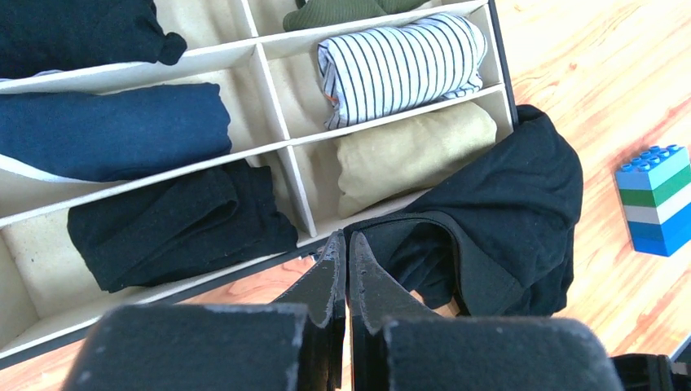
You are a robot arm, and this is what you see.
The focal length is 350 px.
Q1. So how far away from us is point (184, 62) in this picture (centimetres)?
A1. 18.6 centimetres

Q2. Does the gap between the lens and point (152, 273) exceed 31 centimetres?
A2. No

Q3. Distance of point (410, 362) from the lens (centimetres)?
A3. 3.2 centimetres

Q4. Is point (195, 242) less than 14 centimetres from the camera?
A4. No

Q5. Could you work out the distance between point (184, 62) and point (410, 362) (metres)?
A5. 0.200 metres

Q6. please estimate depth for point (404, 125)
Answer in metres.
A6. 0.232 metres

